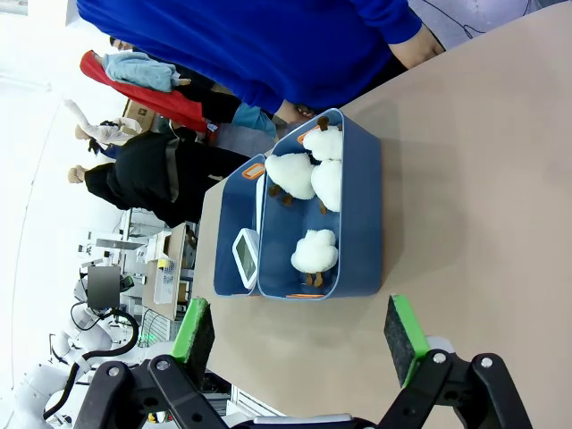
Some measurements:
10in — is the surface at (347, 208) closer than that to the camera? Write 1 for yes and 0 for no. 0
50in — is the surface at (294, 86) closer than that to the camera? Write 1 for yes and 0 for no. 1
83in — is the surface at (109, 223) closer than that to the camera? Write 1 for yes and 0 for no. 0
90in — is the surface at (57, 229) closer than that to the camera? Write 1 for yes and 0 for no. 0
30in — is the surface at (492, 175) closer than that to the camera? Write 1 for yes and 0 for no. 1
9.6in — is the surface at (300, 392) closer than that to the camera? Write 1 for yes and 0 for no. 0
